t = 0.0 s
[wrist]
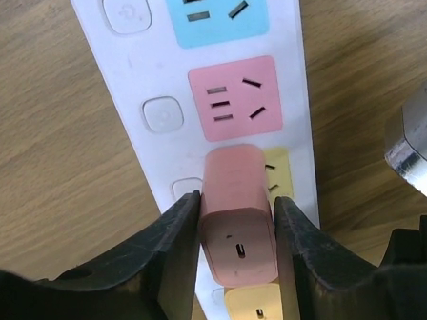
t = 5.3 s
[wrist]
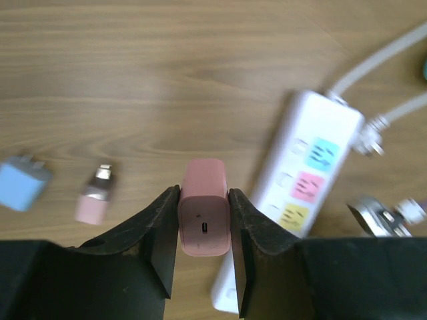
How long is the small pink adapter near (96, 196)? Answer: around 65 millimetres
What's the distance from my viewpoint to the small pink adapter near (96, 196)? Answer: The small pink adapter near (96, 196) sits about 266 millimetres away.
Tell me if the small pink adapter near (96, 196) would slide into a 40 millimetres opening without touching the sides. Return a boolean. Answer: True
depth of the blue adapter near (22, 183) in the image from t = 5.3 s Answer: Roughly 265 millimetres from the viewpoint.
